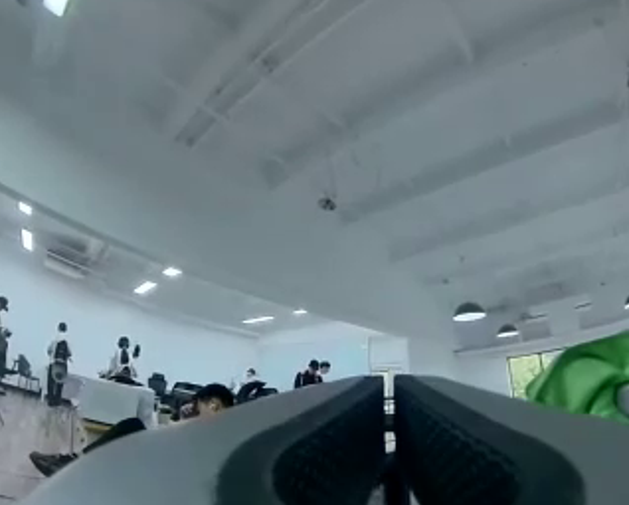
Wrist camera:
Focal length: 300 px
Camera distance of the spot at (594, 325)? (Unit: centimetres) Leave out the unit.
408
Camera distance of the spot at (465, 222)? (Unit: centimetres) Leave out the unit.
430
Camera distance of the spot at (315, 113)? (Unit: centimetres) Leave out the unit.
284
Camera distance of the spot at (501, 321)? (Unit: centimetres) Leave out the unit.
525
Camera distance of the spot at (489, 92)? (Unit: centimetres) Leave out the unit.
227
